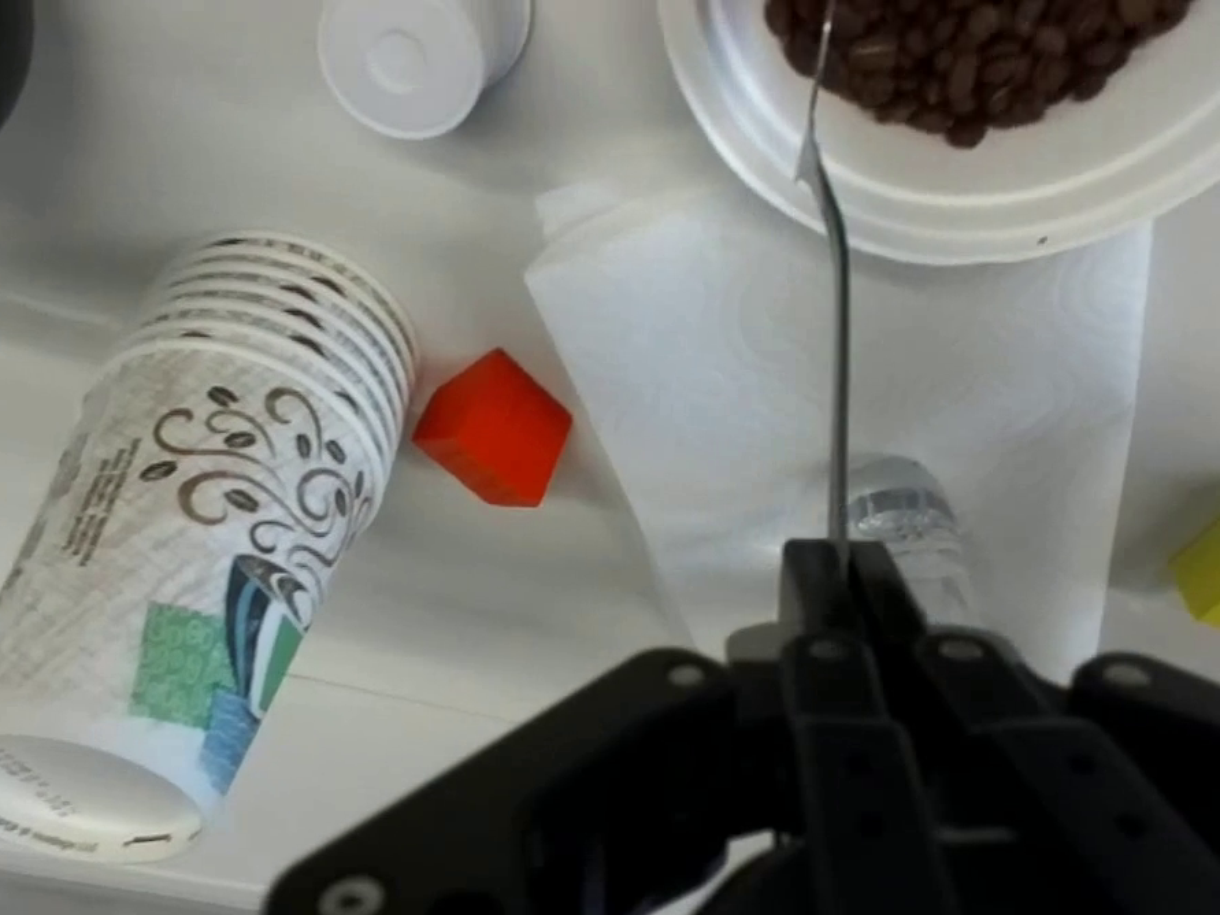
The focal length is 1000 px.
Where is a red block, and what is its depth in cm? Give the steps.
Location: (493, 429)
Opposite edges: (443, 385), (552, 474)
Size in the image = √((552 - 443)² + (474 - 385)²) = 141 px
Real size ≈ 4.9 cm
Distance = focal length × real size / size in the image = 1000 × 4.9 / 141 = 34.8 cm
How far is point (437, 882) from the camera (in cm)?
8.7
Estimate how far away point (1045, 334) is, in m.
0.308
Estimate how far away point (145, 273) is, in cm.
32.9
